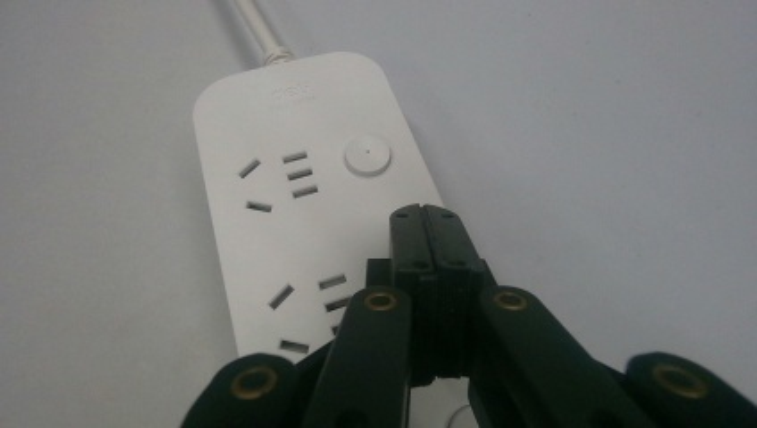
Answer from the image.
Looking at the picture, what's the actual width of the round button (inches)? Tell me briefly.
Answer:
Around 0.6 inches, I'd say.
